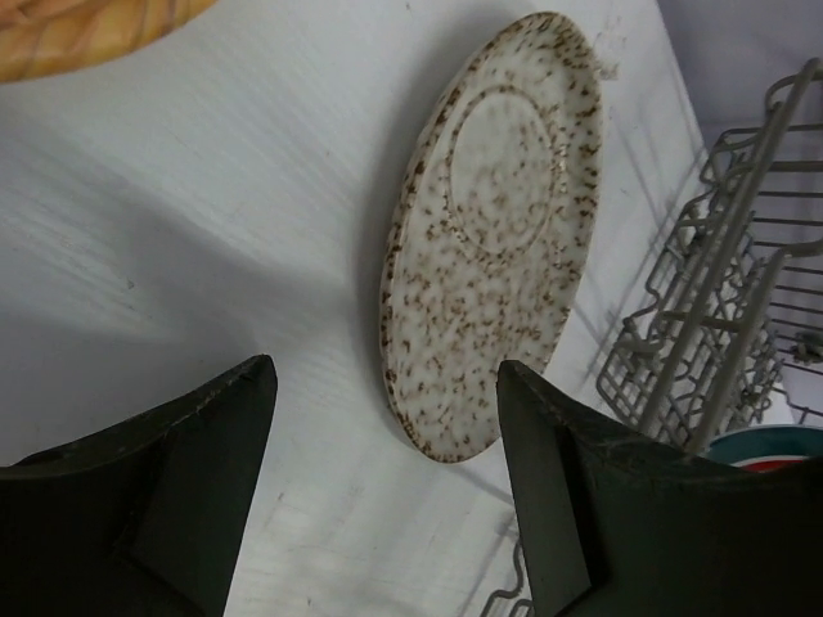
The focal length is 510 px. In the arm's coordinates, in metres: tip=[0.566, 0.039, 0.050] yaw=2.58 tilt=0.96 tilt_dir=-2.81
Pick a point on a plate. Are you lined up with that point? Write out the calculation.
Plate: at (490, 234)
Where the gripper would land, going straight down: (331, 351)
Offset right in the image ≈ 0.070 m
Offset up in the image ≈ 0.037 m
Image right, in the arm's axes = (cos(yaw), sin(yaw)) = (cos(2.58), sin(2.58)) = (-0.846, 0.533)
Image up, in the arm's axes = (-sin(yaw), cos(yaw)) = (-0.533, -0.846)
Move = offset right × image right + offset up × image up = 0.070 × (-0.846, 0.533) + 0.037 × (-0.533, -0.846) = (-0.079, 0.006) m
Target = tip + move = (0.566, 0.039) + (-0.079, 0.006) = (0.487, 0.045) m
Distance to move = √((-0.079)² + 0.006²) = 0.079 m
Lined up (within 0.02 m)? 0.079 ≥ 0.02, so no
